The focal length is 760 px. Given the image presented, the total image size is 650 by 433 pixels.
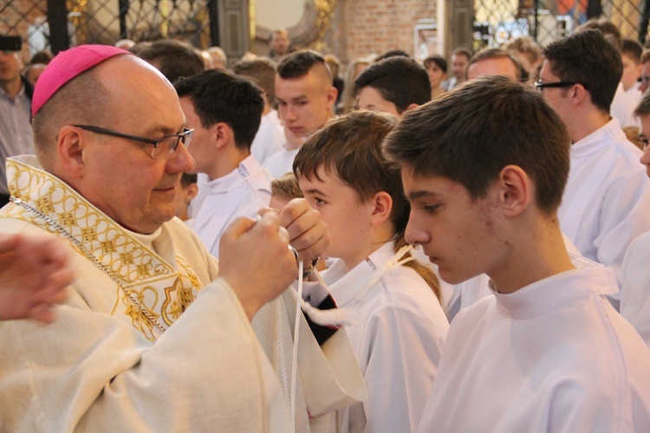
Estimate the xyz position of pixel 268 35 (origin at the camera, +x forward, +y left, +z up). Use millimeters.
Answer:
(15391, 1150, 3660)

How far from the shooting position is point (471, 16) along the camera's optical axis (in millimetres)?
10750

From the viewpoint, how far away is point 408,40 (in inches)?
605

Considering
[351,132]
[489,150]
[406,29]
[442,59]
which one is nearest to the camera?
[489,150]

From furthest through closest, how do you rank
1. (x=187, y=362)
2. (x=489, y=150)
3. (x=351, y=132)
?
(x=351, y=132), (x=489, y=150), (x=187, y=362)

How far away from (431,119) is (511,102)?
181mm

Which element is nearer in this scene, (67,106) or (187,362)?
(187,362)

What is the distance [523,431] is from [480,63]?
441cm

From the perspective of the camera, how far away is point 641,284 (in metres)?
2.52

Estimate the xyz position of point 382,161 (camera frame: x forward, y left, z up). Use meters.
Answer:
(2.36, -0.18, 0.17)

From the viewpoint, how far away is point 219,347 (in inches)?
55.9

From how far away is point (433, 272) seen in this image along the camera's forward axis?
7.71 feet

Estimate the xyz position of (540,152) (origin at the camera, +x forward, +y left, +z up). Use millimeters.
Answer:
(1641, -465, 138)

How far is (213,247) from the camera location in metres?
3.71

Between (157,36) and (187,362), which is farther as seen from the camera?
(157,36)

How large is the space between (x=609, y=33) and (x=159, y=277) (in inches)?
232

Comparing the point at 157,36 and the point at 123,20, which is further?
the point at 157,36

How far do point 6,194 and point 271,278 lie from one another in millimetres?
5119

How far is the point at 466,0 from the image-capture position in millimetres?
10664

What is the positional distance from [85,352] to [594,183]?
9.24ft

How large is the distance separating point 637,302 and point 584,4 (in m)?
10.7

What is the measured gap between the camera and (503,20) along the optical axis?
11352 millimetres

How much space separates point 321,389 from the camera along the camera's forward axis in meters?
1.78
